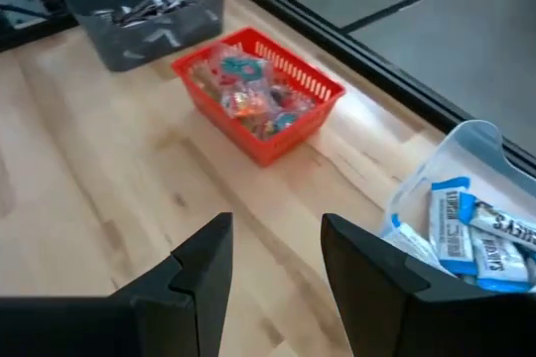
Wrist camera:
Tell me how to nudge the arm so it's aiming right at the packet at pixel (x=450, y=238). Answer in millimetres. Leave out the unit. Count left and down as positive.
[-147, 83]
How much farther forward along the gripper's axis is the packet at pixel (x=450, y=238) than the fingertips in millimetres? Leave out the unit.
130
